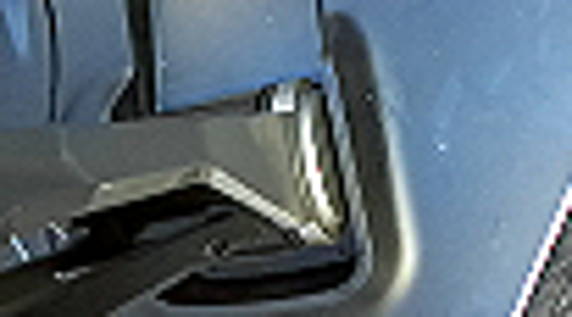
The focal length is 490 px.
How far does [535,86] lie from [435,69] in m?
0.075

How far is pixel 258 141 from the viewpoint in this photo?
303 mm

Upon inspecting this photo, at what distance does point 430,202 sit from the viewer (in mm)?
386

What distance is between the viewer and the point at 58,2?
0.512m

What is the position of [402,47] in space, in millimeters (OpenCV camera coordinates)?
(95, -90, 394)

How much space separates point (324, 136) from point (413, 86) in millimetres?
87

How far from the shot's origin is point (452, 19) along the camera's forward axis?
38.1cm

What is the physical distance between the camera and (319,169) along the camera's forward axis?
0.353 meters

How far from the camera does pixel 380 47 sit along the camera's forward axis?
400 mm

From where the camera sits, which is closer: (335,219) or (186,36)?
(335,219)

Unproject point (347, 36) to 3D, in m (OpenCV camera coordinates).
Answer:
(0.052, -0.102, 0.408)

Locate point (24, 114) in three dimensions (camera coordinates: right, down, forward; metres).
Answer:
(-0.279, -0.047, 0.535)

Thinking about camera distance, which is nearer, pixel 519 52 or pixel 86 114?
pixel 519 52

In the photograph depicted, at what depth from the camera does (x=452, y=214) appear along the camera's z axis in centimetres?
37.9

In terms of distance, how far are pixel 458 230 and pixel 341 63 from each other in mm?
167

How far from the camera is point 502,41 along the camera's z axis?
0.368 meters

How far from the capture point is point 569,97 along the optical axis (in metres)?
0.351

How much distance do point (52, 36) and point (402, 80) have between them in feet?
1.191

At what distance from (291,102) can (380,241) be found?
0.139m

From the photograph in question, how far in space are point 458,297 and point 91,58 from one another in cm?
41.1
